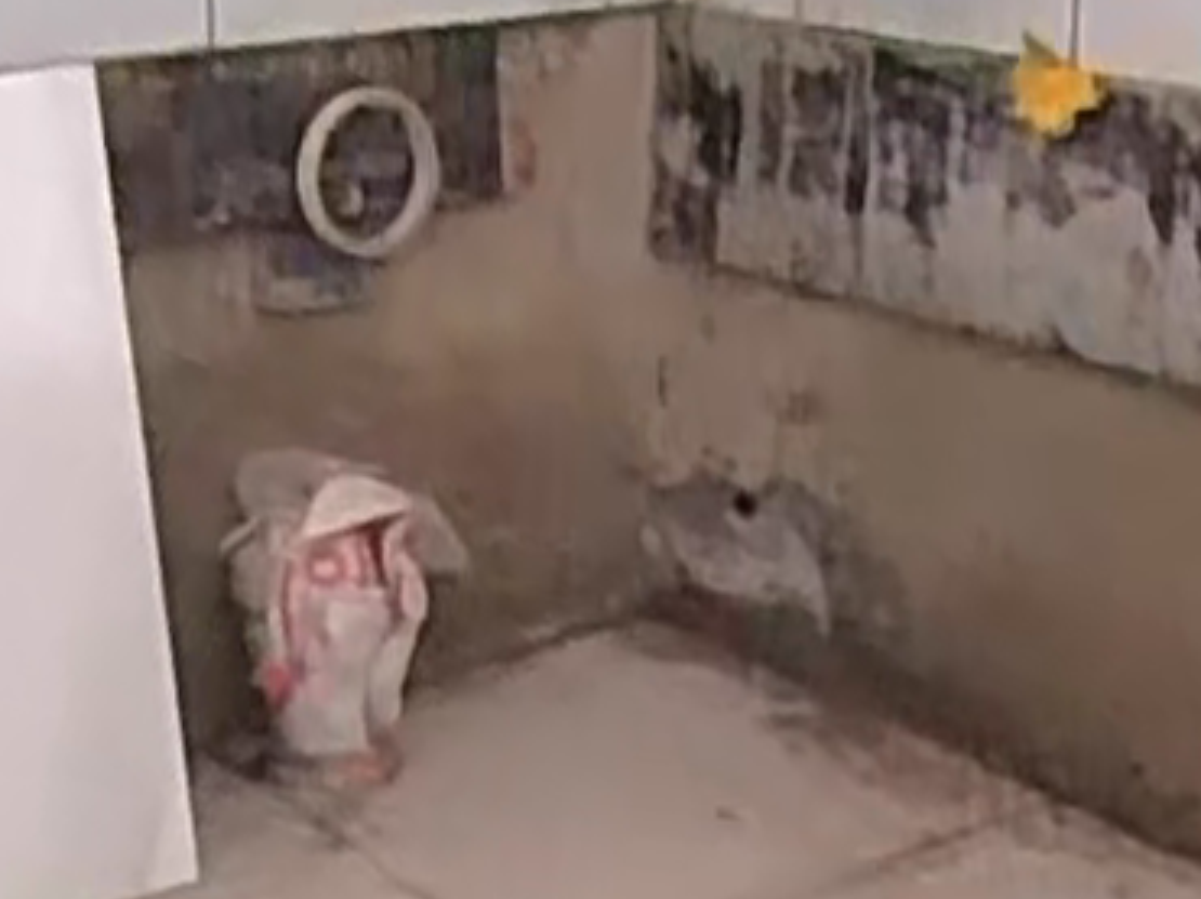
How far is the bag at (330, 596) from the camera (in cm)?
130.0
